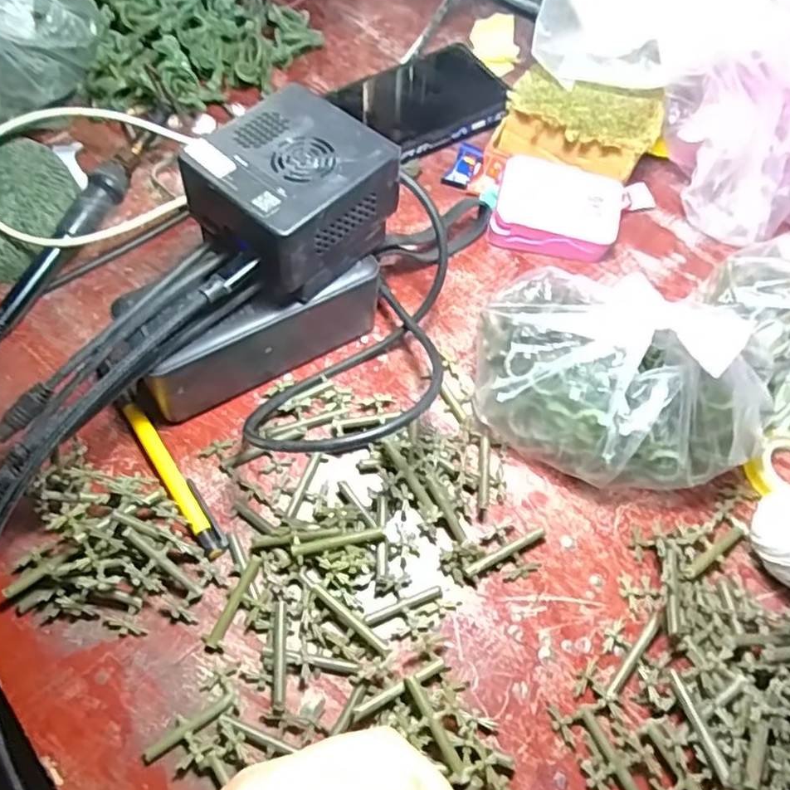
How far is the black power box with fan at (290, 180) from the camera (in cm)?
31.0
